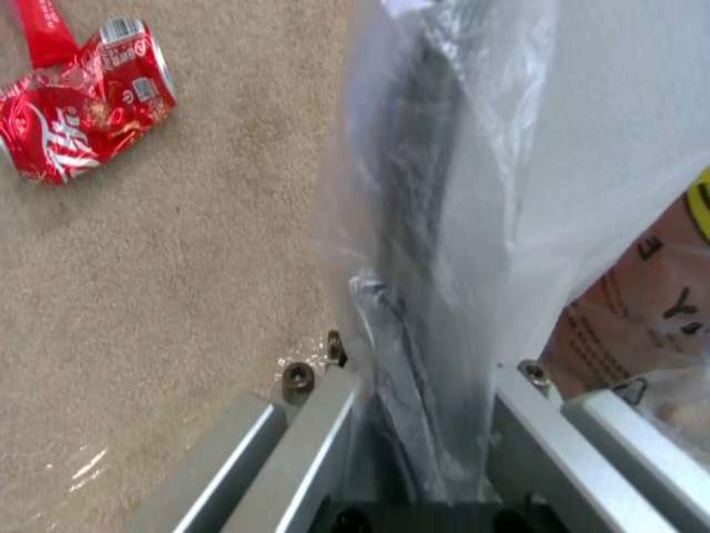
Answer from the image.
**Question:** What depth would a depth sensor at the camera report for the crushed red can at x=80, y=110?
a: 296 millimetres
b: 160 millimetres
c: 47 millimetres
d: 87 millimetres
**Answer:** a

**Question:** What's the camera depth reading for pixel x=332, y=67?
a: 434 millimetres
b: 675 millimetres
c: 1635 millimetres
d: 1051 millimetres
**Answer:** a

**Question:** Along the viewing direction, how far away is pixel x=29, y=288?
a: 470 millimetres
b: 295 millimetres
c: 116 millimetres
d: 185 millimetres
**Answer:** b

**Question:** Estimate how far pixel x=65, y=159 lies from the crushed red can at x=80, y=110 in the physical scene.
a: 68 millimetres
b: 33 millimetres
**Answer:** b

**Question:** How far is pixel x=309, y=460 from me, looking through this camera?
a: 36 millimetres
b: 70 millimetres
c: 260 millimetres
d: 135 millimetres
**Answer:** b

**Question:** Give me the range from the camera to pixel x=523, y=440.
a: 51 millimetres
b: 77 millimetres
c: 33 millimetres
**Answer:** b

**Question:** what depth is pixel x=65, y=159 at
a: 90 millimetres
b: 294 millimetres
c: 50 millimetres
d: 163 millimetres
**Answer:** b

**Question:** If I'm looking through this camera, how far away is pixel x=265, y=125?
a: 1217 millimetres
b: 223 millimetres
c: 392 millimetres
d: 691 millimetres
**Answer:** c

